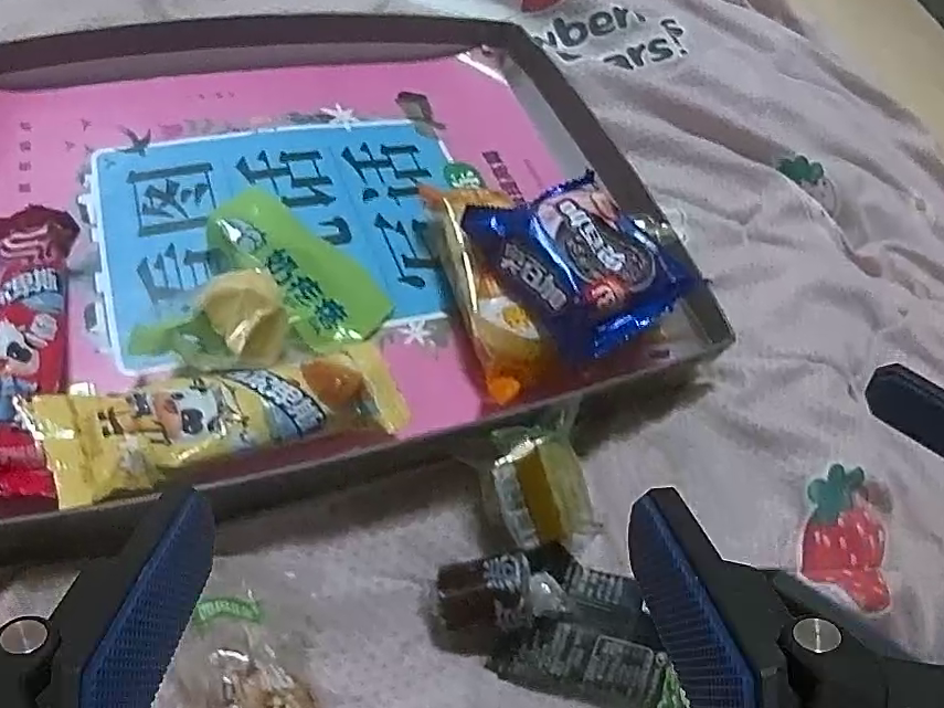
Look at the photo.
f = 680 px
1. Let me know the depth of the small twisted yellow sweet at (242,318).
Roughly 21.5 centimetres.
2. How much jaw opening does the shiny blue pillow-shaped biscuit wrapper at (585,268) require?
Looks like 6.4 centimetres.
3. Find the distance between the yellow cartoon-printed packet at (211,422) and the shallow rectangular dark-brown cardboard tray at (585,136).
Around 24.3 centimetres.
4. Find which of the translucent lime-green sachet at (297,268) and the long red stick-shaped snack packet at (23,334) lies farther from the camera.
I think the translucent lime-green sachet.
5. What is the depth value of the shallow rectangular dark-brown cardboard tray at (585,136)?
Looks like 34.2 centimetres.
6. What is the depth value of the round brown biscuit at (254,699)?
Depth: 15.5 centimetres.
